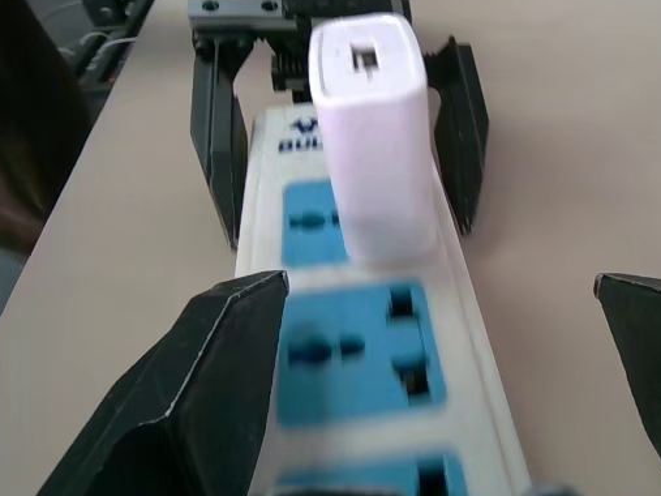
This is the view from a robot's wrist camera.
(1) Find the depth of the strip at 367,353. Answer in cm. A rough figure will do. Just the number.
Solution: 11
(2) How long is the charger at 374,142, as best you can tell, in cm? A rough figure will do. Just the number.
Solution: 6
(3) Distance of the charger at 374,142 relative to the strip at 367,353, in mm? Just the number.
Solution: 45
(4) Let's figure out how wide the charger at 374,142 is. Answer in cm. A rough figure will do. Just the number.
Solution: 2
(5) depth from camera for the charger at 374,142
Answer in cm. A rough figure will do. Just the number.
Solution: 11
